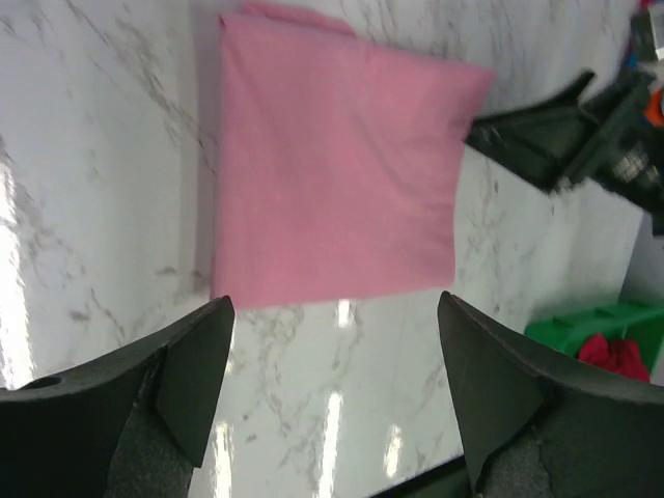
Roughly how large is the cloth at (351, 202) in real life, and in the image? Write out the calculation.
True span ≈ 21.5 cm
Edge pixels: (349, 298), (357, 38)
Apparent span = √((357 − 349)² + (298 − 38)²) = 260 px
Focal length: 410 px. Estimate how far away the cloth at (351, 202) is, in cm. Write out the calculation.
Distance from the camera = focal length × true span ÷ apparent span = 410 × 21.5 ÷ 260 = 33.9 cm
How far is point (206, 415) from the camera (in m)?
0.118
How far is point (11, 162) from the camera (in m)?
0.231
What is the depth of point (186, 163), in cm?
28.2
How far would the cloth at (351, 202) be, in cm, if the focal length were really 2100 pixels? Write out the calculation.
Distance from the camera = focal length × true span ÷ apparent span = 2100 × 21.5 ÷ 260 = 173.7 cm
